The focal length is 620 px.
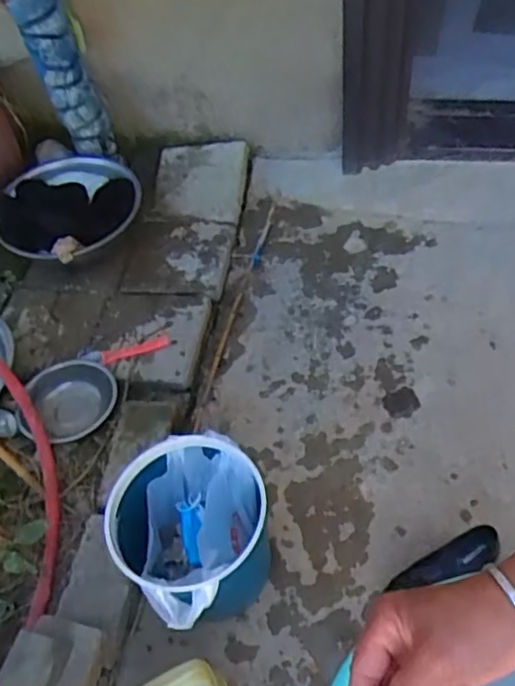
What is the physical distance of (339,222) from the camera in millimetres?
1594

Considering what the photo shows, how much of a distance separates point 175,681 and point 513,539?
0.616 meters

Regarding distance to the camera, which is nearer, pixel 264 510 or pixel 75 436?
pixel 264 510

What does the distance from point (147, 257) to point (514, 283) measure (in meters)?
0.885

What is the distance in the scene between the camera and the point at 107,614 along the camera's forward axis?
0.987 metres

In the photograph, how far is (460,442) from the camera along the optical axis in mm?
1194

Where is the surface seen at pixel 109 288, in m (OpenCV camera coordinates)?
(-0.357, -0.133, 1.511)

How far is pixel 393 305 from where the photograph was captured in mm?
1410

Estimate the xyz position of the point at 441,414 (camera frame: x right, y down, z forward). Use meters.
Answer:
(0.374, 0.145, 1.238)

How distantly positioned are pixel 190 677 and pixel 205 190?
1174mm

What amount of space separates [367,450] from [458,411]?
205 mm

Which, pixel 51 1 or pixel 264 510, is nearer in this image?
pixel 264 510

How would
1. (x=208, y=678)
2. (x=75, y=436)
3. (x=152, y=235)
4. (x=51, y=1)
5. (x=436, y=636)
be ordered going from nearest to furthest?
(x=436, y=636) < (x=208, y=678) < (x=75, y=436) < (x=51, y=1) < (x=152, y=235)

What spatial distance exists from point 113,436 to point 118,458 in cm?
5.1

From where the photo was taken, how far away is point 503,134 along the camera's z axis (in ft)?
5.245

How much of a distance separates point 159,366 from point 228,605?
507mm

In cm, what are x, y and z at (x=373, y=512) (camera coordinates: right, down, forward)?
(21.5, 31.5, 112.9)

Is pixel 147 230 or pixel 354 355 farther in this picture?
pixel 147 230

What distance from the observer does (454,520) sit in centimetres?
110.1

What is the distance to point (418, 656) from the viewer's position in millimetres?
335

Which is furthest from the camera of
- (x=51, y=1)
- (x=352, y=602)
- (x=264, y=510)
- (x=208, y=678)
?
(x=51, y=1)

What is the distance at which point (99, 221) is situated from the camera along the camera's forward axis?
4.814 feet

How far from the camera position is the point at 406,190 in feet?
5.249
